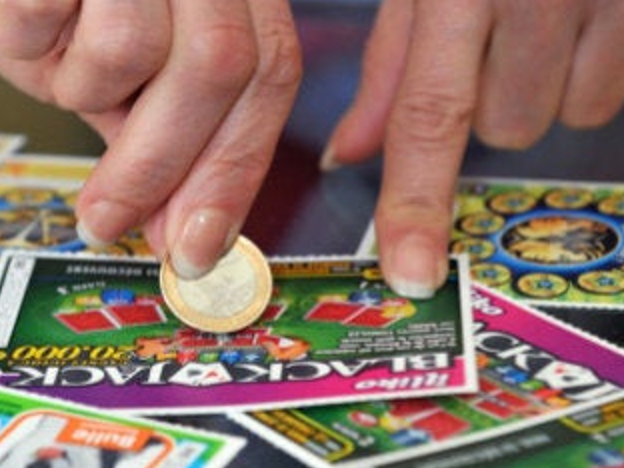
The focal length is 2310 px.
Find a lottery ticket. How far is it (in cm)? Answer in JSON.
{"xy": [219, 371], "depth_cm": 46.7}
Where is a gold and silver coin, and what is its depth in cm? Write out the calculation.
Position in the image: (223, 291)
Edges: (169, 307), (271, 275)
Size in pixels = sqrt((271 - 169)^2 + (307 - 275)^2) = 107 px
Real size: about 2.3 cm
Depth = focal length * real size / size in pixels = 2310 * 2.3 / 107 = 49.7 cm
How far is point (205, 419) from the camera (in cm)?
45.2
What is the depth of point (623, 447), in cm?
43.1
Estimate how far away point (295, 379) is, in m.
0.462
